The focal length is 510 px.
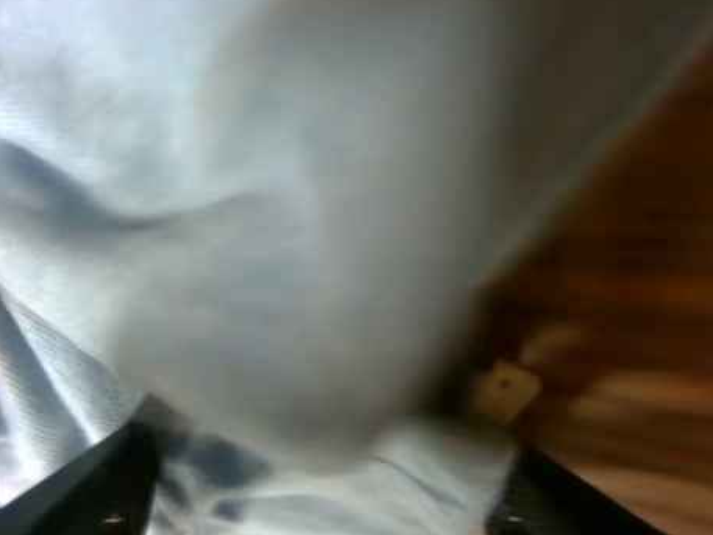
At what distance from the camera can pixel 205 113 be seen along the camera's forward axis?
2.68 inches

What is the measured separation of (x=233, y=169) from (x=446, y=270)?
34 mm

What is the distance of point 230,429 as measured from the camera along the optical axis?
0.078m

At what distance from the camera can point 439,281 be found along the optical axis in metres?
0.076

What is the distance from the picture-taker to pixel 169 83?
67 millimetres

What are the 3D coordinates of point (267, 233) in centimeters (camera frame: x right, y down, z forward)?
(-1.3, -0.5, 7.1)

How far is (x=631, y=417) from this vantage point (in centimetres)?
8.7

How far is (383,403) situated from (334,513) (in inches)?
1.69

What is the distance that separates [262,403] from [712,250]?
67 mm

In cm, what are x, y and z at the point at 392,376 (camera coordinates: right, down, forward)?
(0.5, 1.7, 8.0)

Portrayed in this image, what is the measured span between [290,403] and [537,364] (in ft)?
0.138

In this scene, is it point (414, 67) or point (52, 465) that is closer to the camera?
point (414, 67)

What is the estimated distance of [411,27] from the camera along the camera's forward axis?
6.2 centimetres

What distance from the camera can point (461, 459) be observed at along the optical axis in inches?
3.46

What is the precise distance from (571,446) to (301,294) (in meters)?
0.058

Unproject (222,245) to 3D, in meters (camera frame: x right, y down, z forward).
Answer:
(-0.019, -0.003, 0.072)

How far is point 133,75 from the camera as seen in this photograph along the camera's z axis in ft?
0.220

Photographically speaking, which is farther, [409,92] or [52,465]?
[52,465]

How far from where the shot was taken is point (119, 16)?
0.064 metres
